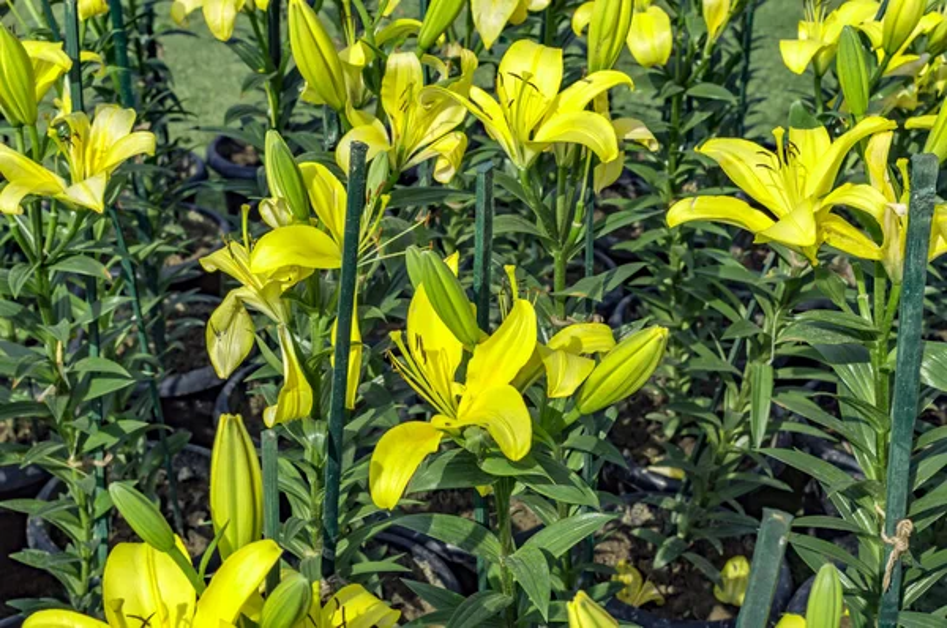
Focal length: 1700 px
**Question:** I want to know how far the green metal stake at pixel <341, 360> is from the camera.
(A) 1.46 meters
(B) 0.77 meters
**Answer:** A

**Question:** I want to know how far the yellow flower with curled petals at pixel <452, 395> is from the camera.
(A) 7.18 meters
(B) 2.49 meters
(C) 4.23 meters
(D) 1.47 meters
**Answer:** D

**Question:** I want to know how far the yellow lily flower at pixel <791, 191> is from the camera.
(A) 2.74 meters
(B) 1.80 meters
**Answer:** B

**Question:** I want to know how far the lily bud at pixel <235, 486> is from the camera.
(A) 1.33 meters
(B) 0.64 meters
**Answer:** A

